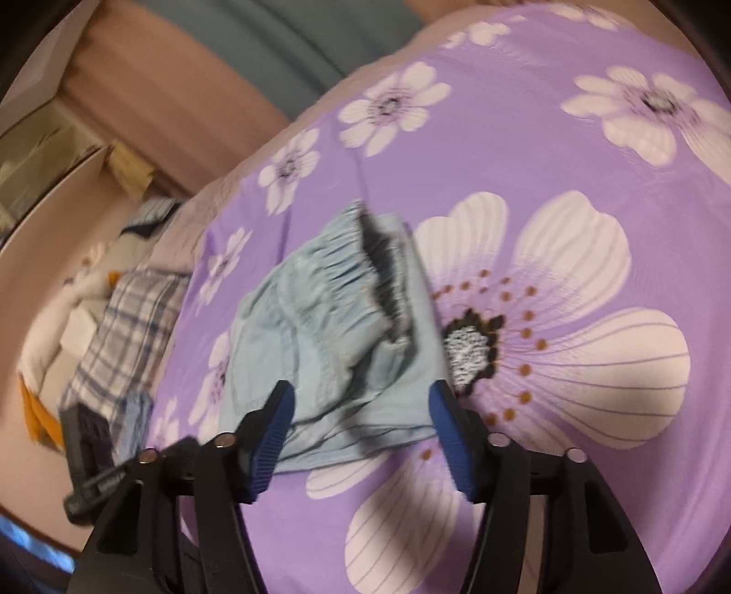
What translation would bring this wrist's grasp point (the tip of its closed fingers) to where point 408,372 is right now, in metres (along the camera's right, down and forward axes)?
(0.020, -0.008, 0.006)

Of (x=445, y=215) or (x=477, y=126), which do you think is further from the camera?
(x=477, y=126)

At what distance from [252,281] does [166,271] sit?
0.727 meters

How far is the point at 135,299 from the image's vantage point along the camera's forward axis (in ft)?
2.465

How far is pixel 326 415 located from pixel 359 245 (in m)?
0.094

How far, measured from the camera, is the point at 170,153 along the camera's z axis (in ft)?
3.759

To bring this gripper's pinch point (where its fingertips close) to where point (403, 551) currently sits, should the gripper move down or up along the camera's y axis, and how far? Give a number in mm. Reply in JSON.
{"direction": "down", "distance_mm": 73}

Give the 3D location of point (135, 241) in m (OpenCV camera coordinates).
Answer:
(-1.124, -0.355, 1.013)

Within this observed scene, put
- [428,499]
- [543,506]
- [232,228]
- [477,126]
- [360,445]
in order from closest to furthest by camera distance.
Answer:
[543,506] < [428,499] < [360,445] < [477,126] < [232,228]

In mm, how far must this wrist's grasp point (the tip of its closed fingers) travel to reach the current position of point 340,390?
14

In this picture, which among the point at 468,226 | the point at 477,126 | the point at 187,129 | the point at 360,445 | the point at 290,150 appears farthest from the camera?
the point at 187,129

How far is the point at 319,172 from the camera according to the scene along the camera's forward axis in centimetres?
47.5

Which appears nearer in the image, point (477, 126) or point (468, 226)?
point (468, 226)

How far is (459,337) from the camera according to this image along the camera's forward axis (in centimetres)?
14.2

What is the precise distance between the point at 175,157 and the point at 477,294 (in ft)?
5.874

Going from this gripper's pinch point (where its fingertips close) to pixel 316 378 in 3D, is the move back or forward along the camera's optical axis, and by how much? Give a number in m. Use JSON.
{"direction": "forward", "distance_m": 0.021}

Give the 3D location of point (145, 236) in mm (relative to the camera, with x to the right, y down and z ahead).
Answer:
(-1086, -381, 1046)

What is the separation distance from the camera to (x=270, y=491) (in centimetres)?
16.5

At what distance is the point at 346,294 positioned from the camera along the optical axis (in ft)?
0.493

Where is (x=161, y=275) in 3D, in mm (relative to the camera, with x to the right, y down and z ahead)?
(-776, -146, 870)

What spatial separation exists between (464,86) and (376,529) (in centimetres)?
52.8

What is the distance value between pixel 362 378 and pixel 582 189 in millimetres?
181

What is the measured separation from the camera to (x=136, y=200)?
123.9 centimetres

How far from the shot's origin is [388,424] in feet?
0.406

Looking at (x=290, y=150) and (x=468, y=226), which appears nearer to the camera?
(x=468, y=226)

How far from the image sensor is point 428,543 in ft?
0.296

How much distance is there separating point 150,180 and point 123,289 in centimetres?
82.1
